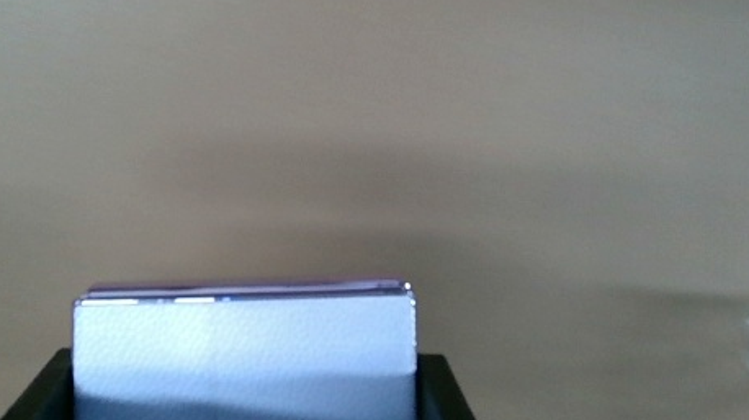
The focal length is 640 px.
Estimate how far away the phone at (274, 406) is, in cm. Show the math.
Actual span ≈ 7.4 cm
Endpoints: (76, 406), (414, 406)
Span in pixels = 414 - 76 = 338 px
Distance from the camera = focal length * actual span / span in pixels = 640 * 7.4 / 338 = 14.0 cm
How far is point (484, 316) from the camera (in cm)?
36.7
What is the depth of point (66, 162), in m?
0.330
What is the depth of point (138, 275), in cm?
34.1
